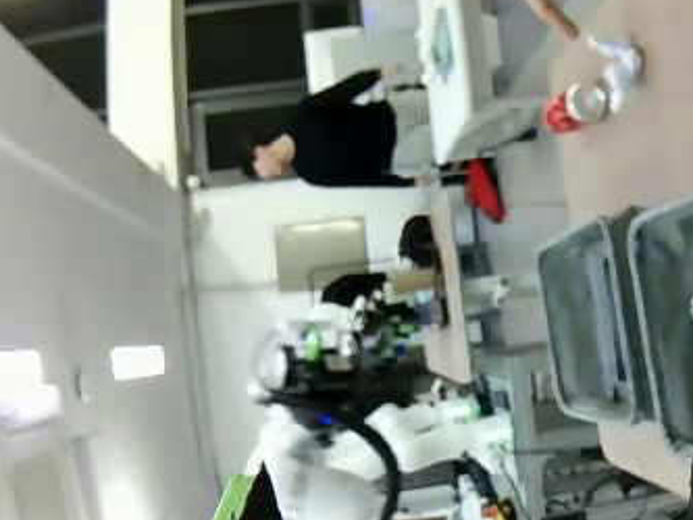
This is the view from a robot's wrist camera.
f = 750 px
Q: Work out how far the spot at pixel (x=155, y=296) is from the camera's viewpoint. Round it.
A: 509 cm.
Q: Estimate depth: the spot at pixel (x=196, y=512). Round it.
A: I'd say 518 cm.
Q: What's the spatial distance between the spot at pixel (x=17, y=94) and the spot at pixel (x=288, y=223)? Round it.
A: Close to 290 cm.
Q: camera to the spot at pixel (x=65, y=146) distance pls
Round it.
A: 384 cm or so.
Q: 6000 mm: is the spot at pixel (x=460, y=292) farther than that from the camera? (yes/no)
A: No.
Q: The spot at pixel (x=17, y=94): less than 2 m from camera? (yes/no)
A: No.
